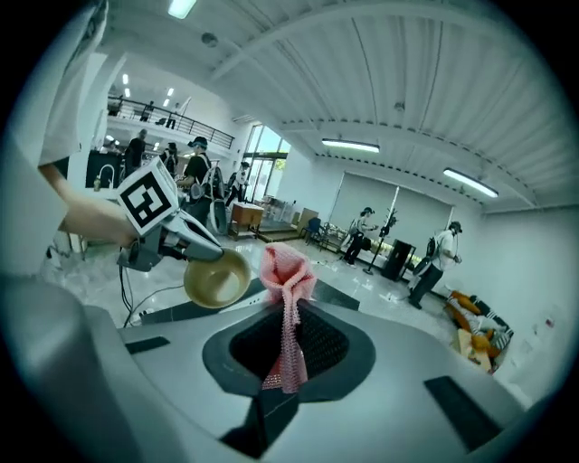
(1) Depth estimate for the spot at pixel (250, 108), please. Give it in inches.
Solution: 82.9in.
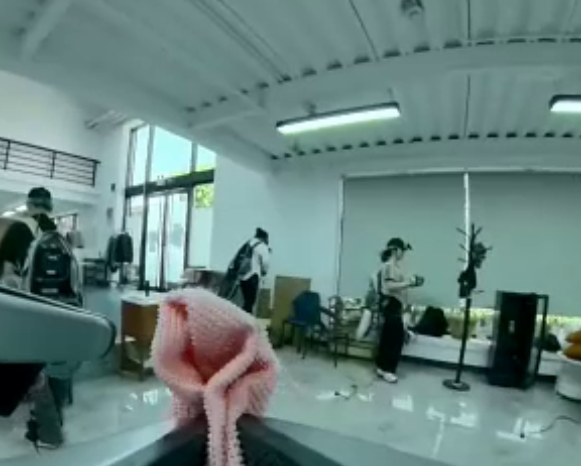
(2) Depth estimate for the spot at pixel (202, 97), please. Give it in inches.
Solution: 123.5in.
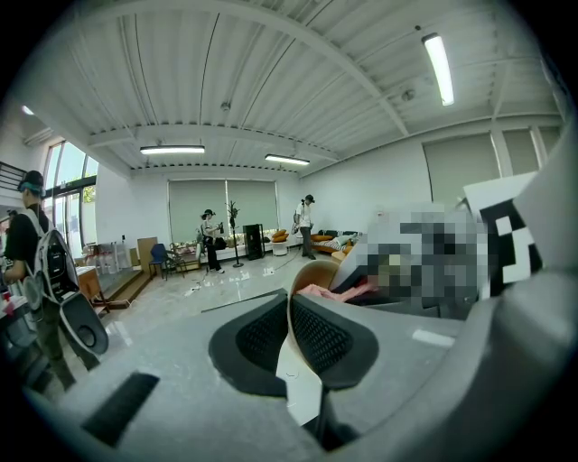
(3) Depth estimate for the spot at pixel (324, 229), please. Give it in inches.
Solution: 179.7in.
